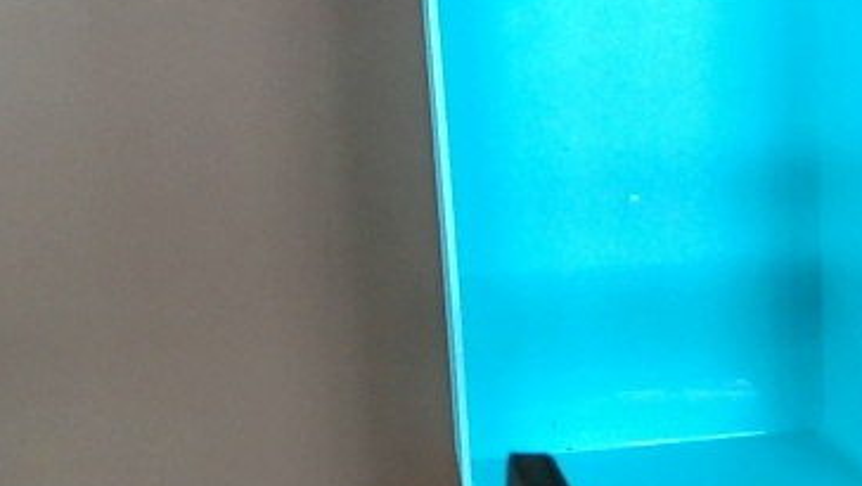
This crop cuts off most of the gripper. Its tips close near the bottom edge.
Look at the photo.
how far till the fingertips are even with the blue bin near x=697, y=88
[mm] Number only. 363
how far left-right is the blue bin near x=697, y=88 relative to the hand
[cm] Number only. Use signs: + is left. -23.7
